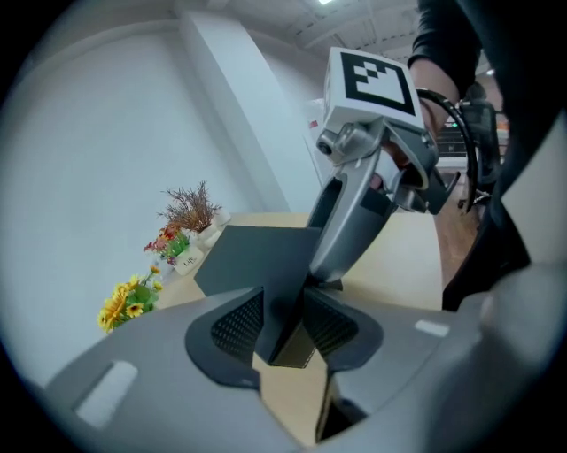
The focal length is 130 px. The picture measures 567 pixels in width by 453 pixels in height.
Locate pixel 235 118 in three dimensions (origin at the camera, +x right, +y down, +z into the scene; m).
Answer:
(-0.320, -0.701, 0.704)

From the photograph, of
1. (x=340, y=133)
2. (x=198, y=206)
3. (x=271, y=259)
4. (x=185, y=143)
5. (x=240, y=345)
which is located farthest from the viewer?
(x=185, y=143)

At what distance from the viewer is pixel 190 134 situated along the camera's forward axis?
650 millimetres

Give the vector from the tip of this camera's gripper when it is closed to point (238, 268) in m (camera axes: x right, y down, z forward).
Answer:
(-0.056, -0.007, 0.024)

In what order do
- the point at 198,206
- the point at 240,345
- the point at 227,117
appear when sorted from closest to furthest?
the point at 240,345 → the point at 198,206 → the point at 227,117

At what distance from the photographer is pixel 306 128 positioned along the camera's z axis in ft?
3.833

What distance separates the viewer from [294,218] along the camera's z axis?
432mm

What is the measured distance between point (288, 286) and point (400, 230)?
0.269 meters

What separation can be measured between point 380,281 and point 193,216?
58.8cm

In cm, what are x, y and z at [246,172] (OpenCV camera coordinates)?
(-28.9, -40.2, 96.8)

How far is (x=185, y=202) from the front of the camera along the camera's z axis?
43.2 cm

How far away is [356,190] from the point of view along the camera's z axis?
74 mm

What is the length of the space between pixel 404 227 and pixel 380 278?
0.135 m

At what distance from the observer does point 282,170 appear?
2.966 ft

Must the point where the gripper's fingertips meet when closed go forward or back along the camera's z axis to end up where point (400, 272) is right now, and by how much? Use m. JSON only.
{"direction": "forward", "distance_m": 0.052}

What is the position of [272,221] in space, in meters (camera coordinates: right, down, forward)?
(-0.043, -0.012, 0.482)

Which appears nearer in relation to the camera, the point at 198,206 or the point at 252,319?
the point at 252,319

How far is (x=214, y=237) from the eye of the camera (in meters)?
0.522

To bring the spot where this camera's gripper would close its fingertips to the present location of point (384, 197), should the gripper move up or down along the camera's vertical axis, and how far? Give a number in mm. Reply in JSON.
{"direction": "up", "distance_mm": 70}

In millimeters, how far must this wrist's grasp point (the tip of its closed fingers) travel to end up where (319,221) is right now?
85

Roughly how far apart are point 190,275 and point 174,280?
0.106 meters

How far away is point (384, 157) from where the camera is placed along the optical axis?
2.86 inches

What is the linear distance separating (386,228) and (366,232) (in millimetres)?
241

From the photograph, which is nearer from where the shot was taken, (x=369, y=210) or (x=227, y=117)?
(x=369, y=210)

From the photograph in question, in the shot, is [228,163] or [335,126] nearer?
[335,126]

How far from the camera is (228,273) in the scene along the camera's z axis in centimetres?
13.7

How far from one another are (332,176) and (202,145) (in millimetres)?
948
